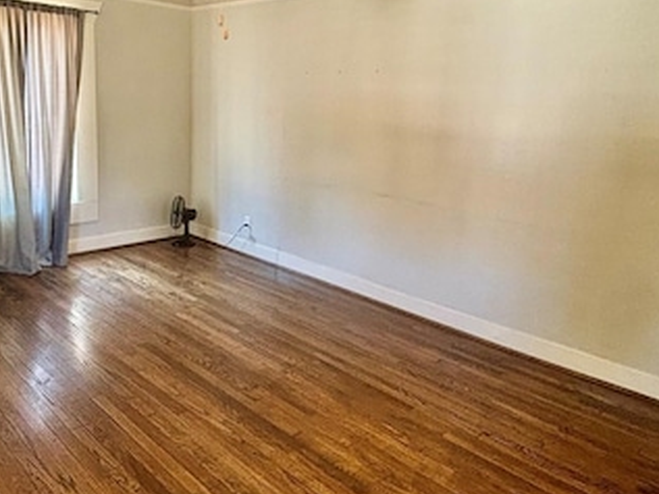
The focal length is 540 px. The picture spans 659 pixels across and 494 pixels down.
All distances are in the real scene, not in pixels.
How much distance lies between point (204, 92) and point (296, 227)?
1704 millimetres

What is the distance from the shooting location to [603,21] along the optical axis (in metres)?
2.86

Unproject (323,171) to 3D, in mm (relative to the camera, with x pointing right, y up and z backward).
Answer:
(-81, 618, -4250)

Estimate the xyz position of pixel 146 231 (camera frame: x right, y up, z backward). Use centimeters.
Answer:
(-185, 17, -518)

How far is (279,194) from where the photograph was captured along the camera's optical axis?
4626 millimetres

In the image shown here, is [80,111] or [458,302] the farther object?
[80,111]

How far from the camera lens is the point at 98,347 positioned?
3.04 m

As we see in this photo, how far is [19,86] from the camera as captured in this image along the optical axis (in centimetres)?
384

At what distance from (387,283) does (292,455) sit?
188 centimetres

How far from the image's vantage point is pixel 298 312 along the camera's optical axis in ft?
12.4

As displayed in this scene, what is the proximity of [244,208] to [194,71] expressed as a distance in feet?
4.84

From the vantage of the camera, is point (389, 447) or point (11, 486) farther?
point (389, 447)

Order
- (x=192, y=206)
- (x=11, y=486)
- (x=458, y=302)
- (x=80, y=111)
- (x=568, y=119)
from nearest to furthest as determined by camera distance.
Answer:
1. (x=11, y=486)
2. (x=568, y=119)
3. (x=458, y=302)
4. (x=80, y=111)
5. (x=192, y=206)

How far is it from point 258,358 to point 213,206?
252 centimetres

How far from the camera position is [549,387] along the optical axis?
3078mm

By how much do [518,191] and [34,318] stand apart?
10.2ft

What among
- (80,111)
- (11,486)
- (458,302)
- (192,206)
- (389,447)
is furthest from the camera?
(192,206)

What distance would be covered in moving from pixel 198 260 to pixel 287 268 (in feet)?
2.70

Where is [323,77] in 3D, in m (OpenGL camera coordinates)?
(-0.08, 1.32, -4.07)

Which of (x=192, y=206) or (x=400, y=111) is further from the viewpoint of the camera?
(x=192, y=206)

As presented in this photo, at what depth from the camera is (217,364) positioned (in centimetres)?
299

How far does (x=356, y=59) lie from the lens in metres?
3.85

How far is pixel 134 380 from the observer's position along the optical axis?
9.00 ft
